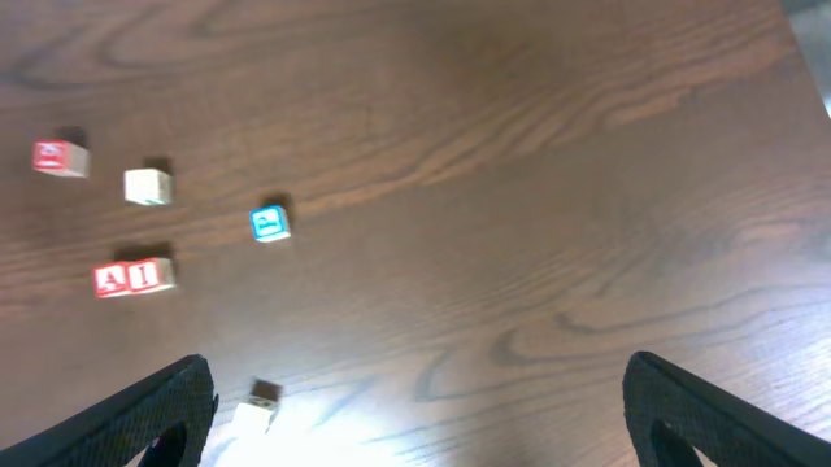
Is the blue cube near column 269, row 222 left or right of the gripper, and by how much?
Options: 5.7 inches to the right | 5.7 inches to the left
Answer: 5.7 inches to the left
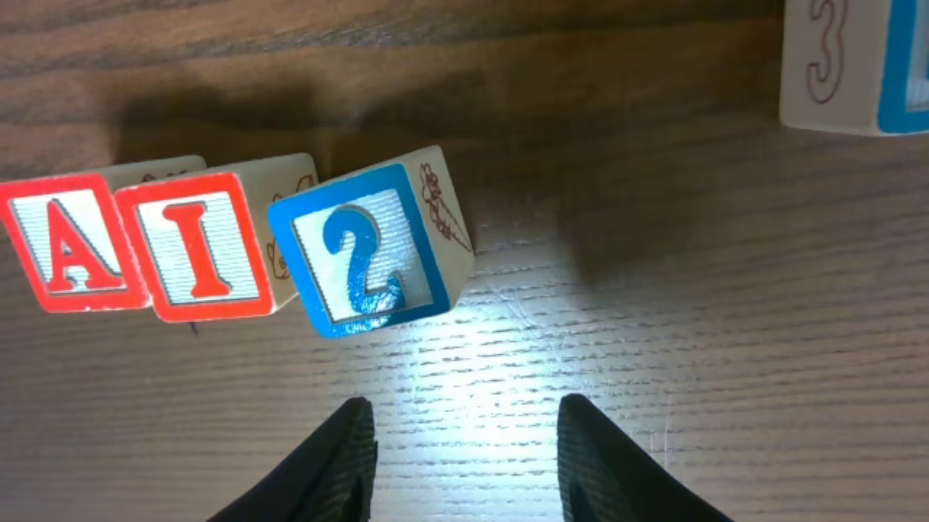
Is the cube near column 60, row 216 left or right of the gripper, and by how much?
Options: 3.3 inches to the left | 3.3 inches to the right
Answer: 3.3 inches to the left
